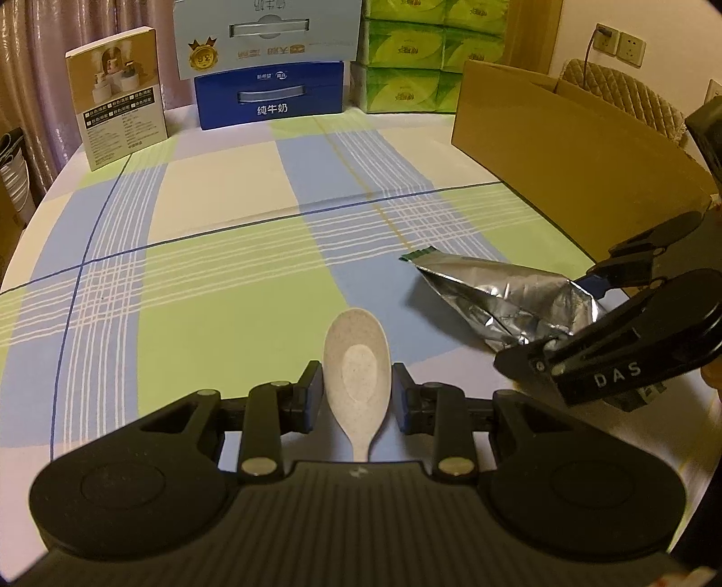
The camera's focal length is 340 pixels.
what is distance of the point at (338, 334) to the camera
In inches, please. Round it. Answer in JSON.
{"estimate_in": 6}
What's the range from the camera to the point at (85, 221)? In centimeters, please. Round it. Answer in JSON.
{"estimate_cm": 27}
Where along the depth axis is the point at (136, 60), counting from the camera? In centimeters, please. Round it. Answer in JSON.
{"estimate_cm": 29}
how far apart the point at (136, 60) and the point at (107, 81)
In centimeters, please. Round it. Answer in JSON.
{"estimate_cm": 5}
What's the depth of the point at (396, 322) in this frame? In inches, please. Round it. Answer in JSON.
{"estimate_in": 8}
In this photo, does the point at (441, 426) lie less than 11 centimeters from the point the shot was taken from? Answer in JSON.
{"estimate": true}
